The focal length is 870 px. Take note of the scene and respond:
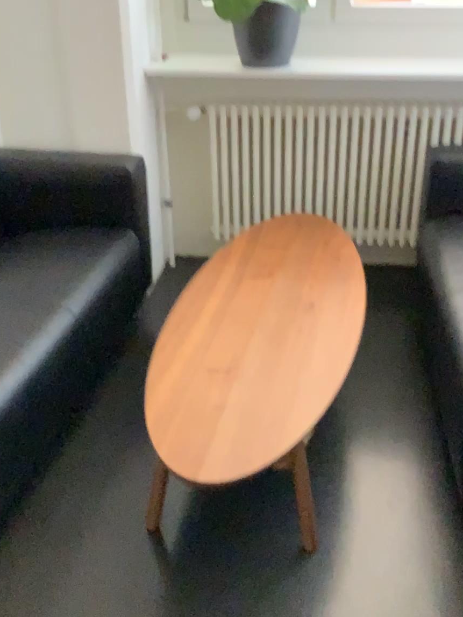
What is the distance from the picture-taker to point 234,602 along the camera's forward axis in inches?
82.2

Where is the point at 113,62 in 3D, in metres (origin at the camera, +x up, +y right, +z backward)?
(0.95, -0.46, -3.41)

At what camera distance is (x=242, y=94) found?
377cm

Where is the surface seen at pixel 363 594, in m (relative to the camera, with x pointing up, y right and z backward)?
(-0.70, 0.32, -2.10)

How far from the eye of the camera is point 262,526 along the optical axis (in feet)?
7.65

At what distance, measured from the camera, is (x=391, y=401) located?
2.93 metres

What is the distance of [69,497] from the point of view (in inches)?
98.3

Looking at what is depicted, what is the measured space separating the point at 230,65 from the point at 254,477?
1.93m

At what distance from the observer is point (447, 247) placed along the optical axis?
2969mm

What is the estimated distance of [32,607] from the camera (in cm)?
210

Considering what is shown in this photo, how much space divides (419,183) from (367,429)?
1.23 metres

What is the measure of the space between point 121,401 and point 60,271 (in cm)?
51

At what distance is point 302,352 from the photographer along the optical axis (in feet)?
7.88

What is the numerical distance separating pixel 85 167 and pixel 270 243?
766mm

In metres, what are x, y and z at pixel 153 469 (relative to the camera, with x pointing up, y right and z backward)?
(-0.45, -0.22, -2.43)

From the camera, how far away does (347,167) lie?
3.77m

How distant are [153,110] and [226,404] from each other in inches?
74.6
